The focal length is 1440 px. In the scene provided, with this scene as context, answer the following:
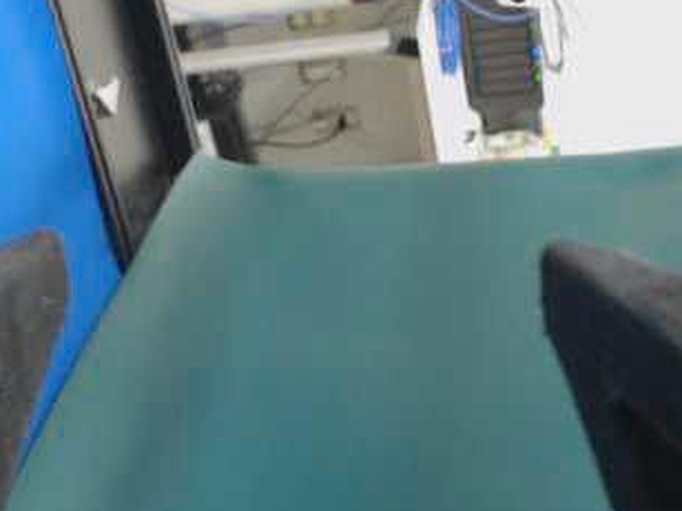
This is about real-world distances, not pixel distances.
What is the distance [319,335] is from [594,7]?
2.25 metres

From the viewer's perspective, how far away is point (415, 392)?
784mm

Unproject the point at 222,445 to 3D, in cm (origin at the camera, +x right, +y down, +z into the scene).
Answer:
(-6.3, 10.1, 76.7)

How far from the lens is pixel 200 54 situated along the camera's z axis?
99.84 inches

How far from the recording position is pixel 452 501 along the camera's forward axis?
0.71 metres

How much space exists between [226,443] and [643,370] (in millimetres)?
650

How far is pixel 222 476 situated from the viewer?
0.75 meters

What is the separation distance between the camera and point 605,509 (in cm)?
68.6

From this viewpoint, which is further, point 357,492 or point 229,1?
point 229,1

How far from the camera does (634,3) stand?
9.657 feet

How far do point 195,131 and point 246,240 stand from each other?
0.11 metres

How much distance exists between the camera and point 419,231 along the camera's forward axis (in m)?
0.92

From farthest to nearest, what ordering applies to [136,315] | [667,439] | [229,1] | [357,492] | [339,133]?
[339,133], [229,1], [136,315], [357,492], [667,439]

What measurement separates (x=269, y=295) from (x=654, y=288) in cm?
75.7

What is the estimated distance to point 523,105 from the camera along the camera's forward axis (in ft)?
9.03

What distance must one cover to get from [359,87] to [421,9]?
0.85m

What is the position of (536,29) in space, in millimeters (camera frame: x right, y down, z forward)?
(364, -420, 2664)

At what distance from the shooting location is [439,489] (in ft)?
2.35

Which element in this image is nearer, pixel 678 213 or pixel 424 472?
pixel 424 472

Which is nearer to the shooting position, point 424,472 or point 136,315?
point 424,472

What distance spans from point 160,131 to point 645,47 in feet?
7.07

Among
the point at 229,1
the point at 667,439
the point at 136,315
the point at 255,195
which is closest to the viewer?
the point at 667,439

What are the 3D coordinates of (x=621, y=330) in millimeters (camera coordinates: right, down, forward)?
(26, 7, 134)
